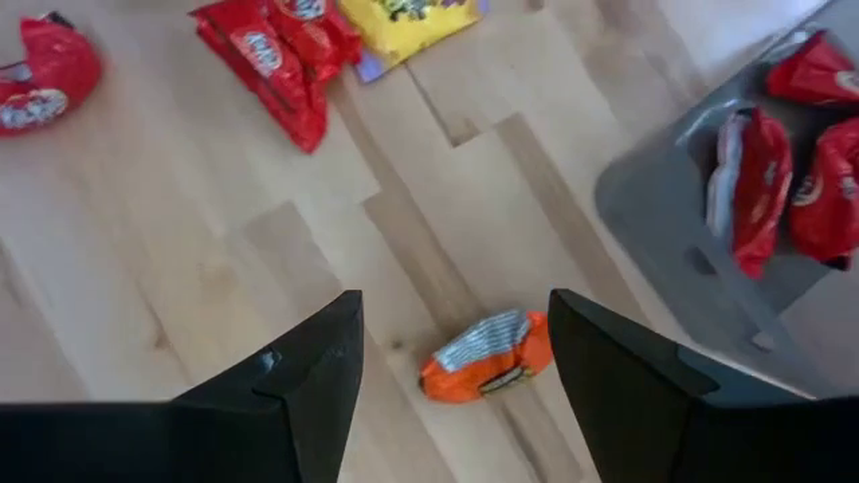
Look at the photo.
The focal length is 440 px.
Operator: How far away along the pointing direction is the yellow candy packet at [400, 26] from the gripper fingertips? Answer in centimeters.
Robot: 15.4 centimeters
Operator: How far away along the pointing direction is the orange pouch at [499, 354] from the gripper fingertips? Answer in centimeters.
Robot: 8.5 centimeters
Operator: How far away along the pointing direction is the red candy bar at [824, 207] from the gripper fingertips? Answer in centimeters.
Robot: 11.7 centimeters
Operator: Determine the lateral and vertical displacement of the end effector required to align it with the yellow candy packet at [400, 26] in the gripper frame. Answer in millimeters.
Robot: Left by 24 millimeters, up by 80 millimeters
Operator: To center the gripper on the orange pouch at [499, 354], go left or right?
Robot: Right
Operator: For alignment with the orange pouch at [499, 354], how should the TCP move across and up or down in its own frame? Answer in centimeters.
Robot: Right by 2.5 centimeters, down by 7.2 centimeters
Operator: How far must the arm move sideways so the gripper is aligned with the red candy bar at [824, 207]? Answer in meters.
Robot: Right by 0.192 meters
